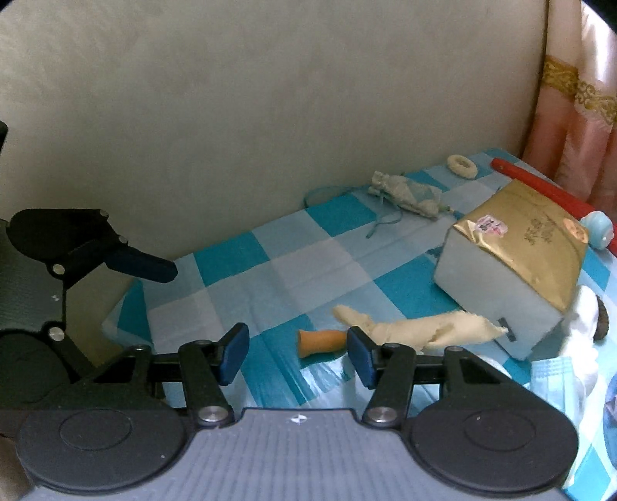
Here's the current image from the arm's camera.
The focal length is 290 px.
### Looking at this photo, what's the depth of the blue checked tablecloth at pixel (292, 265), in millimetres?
219 mm

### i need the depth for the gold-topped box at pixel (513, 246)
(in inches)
5.5 in

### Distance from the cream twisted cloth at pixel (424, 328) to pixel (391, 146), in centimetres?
21.1 cm

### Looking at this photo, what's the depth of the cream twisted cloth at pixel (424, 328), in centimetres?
14.5 cm

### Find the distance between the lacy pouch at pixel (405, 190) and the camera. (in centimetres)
25.1 cm

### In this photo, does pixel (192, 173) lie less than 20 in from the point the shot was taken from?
yes

